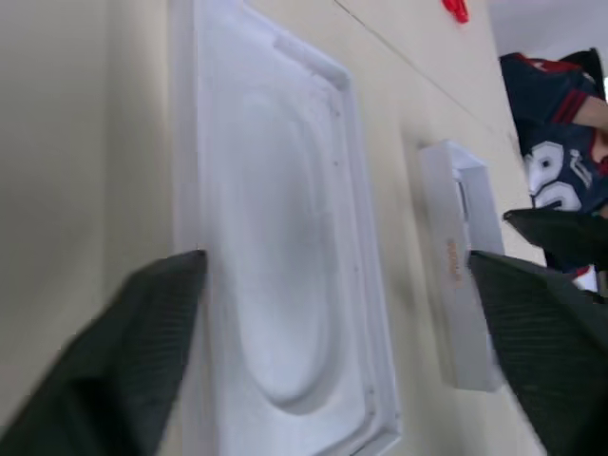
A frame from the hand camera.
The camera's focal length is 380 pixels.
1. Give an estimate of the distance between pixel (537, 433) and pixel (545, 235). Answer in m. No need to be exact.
0.15 m
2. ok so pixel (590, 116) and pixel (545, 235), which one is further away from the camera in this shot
pixel (590, 116)
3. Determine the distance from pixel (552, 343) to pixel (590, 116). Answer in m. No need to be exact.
1.02 m
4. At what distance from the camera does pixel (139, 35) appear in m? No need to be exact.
0.13 m
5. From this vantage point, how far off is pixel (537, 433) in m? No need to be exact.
0.07 m
